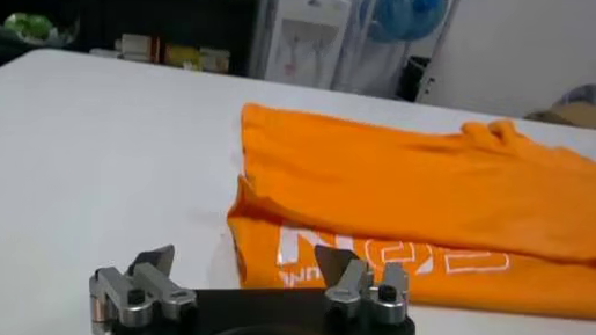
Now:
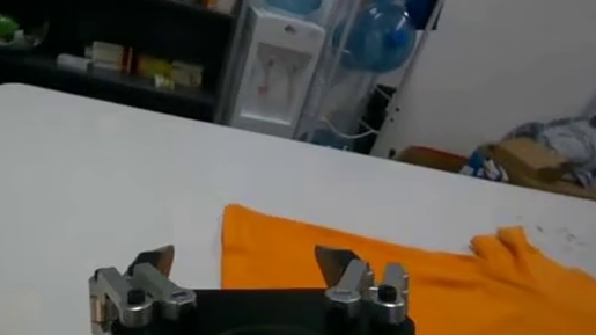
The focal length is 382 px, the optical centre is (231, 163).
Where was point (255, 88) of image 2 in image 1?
[282, 67]
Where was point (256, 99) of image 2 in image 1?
[284, 77]
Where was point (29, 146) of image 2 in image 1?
[59, 95]
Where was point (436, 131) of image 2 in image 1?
[478, 102]
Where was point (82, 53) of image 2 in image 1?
[113, 47]
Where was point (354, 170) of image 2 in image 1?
[379, 113]
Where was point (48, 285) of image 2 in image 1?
[75, 191]
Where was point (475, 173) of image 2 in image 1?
hidden
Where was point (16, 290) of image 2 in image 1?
[47, 194]
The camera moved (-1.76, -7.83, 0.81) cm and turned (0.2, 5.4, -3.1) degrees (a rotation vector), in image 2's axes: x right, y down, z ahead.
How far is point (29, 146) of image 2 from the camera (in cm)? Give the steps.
In image 1: (59, 95)
Lens distortion: small
With the camera's turn undone = (59, 95) rotated by (-0.2, -5.4, 3.1) degrees = (18, 82)
Shift in y = 82 - 146 = -64 px
Pixels from centre = 82 - 163 = -81 px
Depth = (focal length * move down - pixels from centre * move ahead) / shift = (382 * (-7.83) - (-81) * 0.81) / (-64) = (-2991.06 - (-65.61)) / (-64) = -2925.45 / (-64) = 45.7 cm
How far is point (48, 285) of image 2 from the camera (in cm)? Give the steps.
In image 1: (75, 191)
Lens distortion: small
With the camera's turn undone = (75, 191) rotated by (-0.2, -5.4, 3.1) degrees = (30, 184)
Shift in y = 184 - 285 = -101 px
Pixels from centre = 184 - 163 = 21 px
Depth = (focal length * move down - pixels from centre * move ahead) / shift = (382 * (-7.83) - 21 * 0.81) / (-101) = (-2991.06 - 17.01) / (-101) = -3008.07 / (-101) = 29.8 cm
